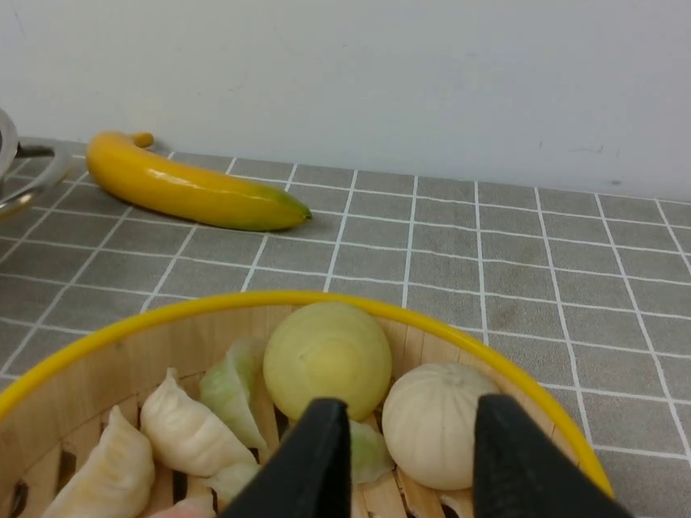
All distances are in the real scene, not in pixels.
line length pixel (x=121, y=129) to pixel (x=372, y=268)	0.249m.
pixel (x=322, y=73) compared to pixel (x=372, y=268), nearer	Pixel (x=372, y=268).
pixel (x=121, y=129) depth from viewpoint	0.574m.
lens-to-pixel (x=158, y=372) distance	0.321m.
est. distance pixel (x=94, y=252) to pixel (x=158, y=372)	0.163m.
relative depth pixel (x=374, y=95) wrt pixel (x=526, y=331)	0.137m.
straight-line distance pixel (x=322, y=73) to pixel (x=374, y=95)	0.040m.
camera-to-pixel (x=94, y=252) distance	0.457m.
